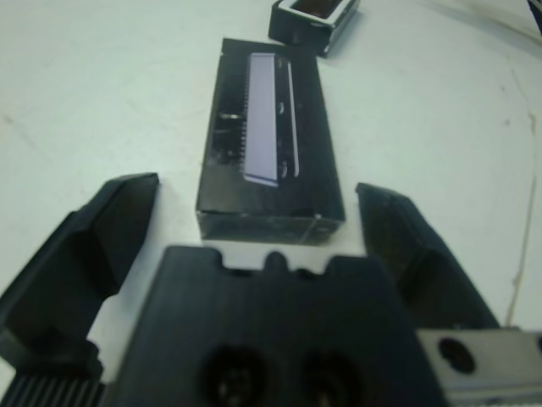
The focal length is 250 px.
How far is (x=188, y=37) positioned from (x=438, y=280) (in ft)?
0.704

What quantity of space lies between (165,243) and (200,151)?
5.4cm

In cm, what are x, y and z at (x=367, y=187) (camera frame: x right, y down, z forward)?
(4.8, -0.7, 10.8)

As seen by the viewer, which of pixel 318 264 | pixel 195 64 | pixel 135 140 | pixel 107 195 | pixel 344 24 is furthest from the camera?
pixel 344 24

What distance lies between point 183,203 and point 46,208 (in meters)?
0.060

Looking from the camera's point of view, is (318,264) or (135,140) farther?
(135,140)

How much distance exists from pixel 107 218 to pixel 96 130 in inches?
3.26

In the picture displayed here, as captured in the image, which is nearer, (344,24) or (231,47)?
(231,47)

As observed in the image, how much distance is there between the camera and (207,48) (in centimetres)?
18.3

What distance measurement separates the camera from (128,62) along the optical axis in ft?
0.547

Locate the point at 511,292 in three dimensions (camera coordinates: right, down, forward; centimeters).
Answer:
(11.6, 4.0, 11.0)

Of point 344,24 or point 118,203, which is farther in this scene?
point 344,24

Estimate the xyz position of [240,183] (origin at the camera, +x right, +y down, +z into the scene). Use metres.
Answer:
(-0.006, -0.008, 0.098)

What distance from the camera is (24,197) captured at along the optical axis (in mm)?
112

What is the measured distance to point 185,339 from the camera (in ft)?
0.136

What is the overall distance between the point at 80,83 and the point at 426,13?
12.82 inches

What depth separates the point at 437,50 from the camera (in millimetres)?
215

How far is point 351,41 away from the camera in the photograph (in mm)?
208

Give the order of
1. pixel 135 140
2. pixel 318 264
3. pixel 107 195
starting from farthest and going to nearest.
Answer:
pixel 135 140, pixel 318 264, pixel 107 195

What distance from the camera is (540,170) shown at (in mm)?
152

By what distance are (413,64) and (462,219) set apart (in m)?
0.140

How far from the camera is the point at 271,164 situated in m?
0.102

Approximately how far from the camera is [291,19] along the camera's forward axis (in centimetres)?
17.9
